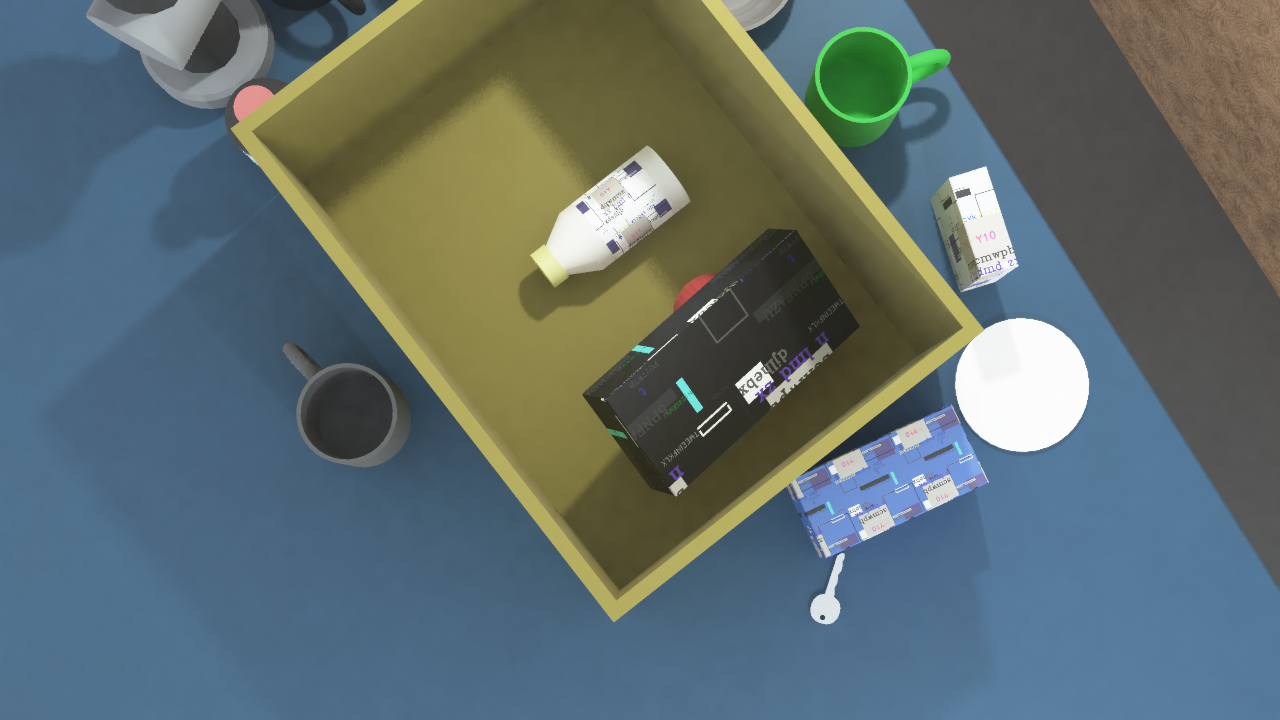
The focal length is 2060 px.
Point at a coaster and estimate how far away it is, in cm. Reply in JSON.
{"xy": [1021, 385], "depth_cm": 152.7}
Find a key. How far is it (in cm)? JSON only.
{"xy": [828, 599], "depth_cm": 151.4}
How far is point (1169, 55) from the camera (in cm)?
215.4
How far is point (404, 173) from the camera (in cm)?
154.1
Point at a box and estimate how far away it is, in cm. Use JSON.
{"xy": [973, 229], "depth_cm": 144.3}
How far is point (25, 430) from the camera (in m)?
1.528
